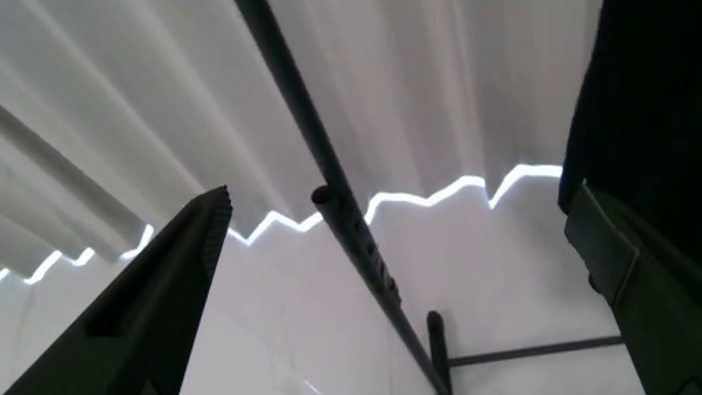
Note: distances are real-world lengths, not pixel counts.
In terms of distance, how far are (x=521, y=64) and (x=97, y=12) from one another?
86.2 cm

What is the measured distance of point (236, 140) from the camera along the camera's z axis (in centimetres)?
111.6

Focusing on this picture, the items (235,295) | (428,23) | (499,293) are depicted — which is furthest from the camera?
(235,295)

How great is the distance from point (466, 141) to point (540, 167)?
0.773ft

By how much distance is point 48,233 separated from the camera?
1443 millimetres

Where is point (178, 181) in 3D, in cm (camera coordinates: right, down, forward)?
(-47.6, -4.4, 123.7)

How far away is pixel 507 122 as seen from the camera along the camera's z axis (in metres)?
1.099

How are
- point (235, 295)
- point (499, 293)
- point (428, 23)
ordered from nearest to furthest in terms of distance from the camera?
1. point (428, 23)
2. point (499, 293)
3. point (235, 295)

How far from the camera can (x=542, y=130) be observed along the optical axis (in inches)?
43.94

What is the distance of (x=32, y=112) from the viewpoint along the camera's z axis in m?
1.053

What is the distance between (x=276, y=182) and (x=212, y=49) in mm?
416

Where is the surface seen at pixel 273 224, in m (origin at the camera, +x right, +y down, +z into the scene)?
(-0.239, 0.086, 1.383)

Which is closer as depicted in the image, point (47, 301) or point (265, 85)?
point (265, 85)

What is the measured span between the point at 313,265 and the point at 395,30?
26.41 inches

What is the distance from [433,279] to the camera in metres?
1.134

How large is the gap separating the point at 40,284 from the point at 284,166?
1031 millimetres

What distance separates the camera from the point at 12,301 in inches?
60.16

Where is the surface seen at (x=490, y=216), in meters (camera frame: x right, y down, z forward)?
(0.376, 0.052, 1.187)

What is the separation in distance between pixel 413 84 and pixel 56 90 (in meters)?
0.788

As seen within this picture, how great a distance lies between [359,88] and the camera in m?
1.013

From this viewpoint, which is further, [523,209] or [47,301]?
[47,301]

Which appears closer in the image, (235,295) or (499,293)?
(499,293)

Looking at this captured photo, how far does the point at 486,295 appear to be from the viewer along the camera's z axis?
3.499ft
